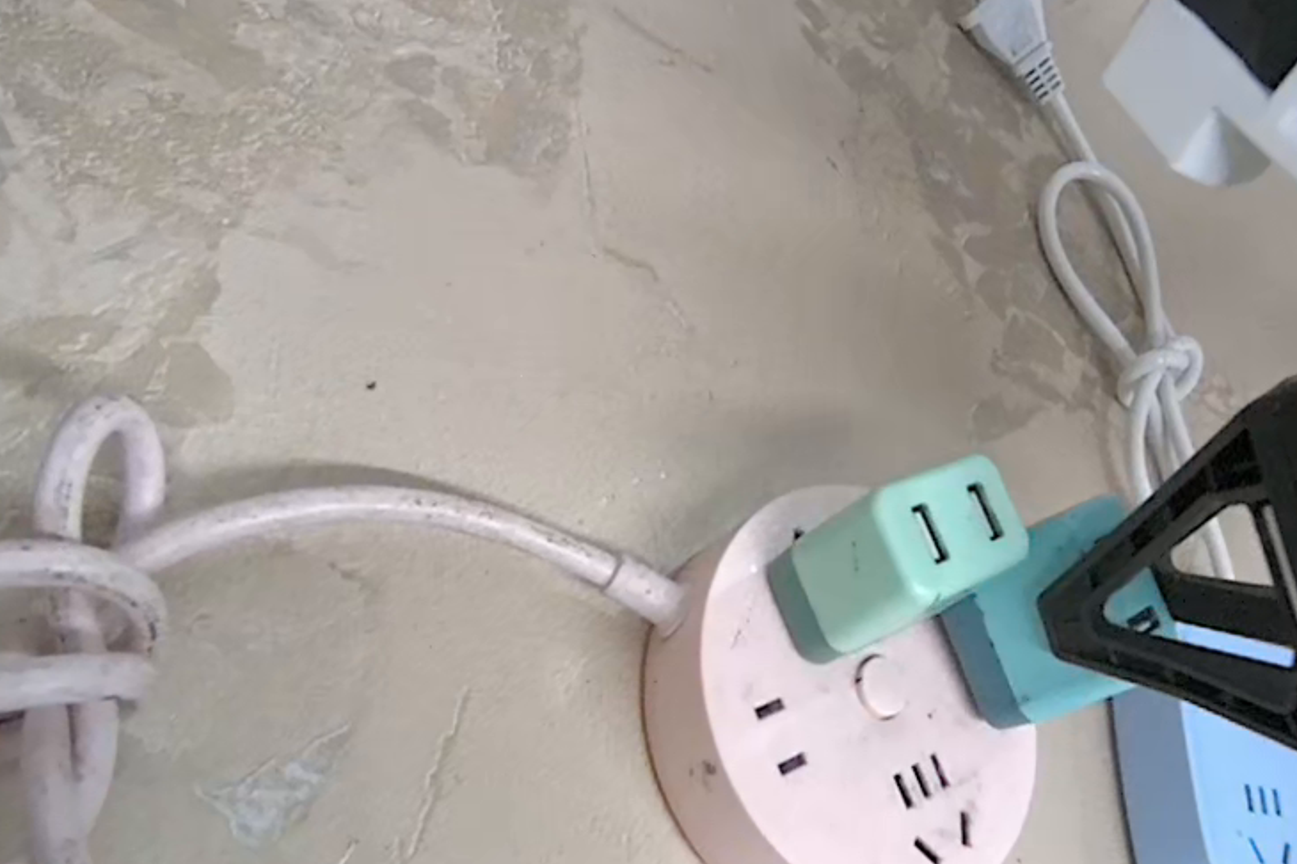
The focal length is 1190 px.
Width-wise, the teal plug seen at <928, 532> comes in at 2.7 centimeters.
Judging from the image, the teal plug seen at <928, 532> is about 5.7 centimeters long.
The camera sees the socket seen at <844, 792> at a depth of 27.4 centimeters.
